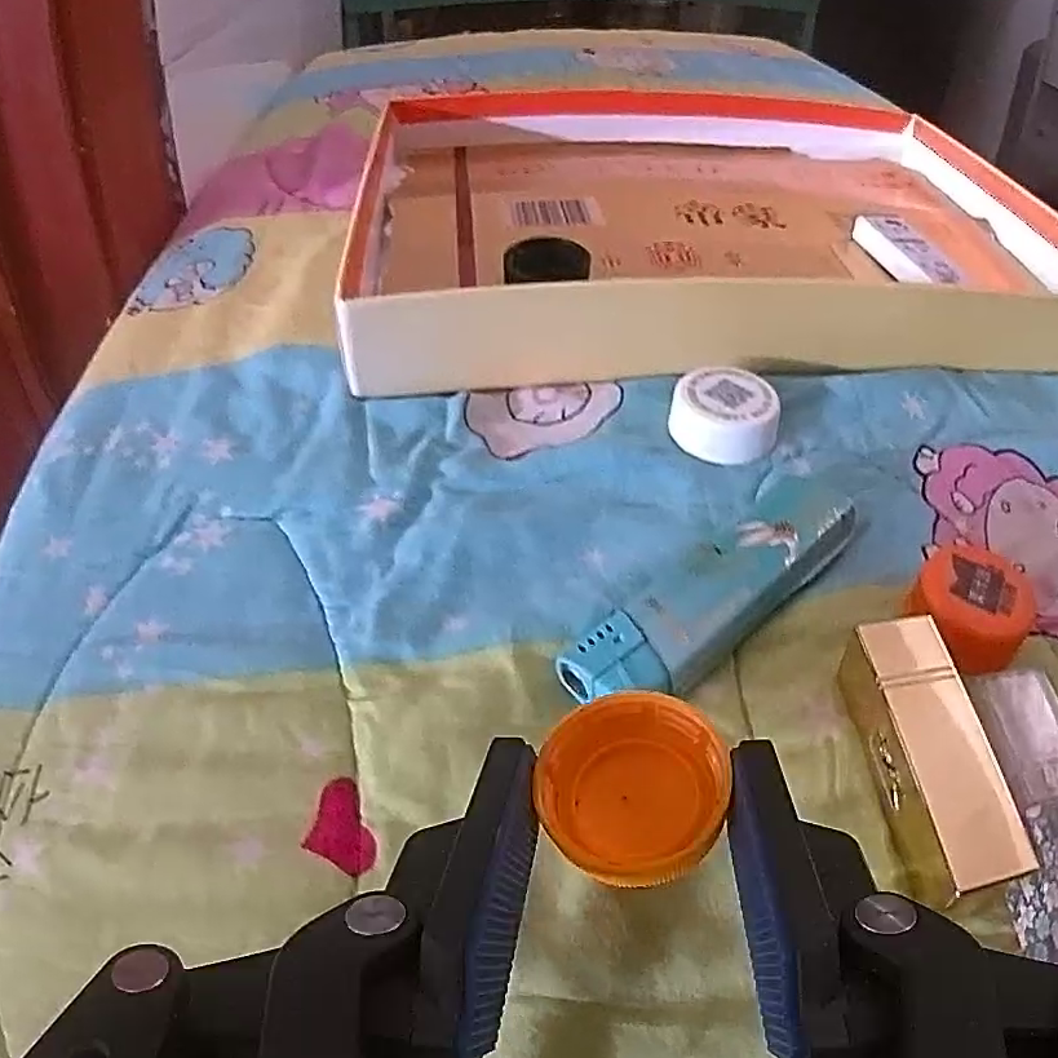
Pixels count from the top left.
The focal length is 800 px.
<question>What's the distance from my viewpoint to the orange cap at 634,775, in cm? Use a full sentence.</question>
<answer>The orange cap at 634,775 has a depth from the camera of 12.2 centimeters.</answer>
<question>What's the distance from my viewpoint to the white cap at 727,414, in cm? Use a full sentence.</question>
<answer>The white cap at 727,414 has a depth from the camera of 20.8 centimeters.</answer>
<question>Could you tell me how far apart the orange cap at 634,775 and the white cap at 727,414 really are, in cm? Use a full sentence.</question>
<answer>The Euclidean distance from the orange cap at 634,775 to the white cap at 727,414 measures 11.5 centimeters.</answer>
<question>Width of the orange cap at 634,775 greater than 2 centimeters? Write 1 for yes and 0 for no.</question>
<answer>1</answer>
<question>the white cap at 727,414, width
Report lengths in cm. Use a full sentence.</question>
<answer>From the image, the width of the white cap at 727,414 is estimated at 2.9 centimeters.</answer>
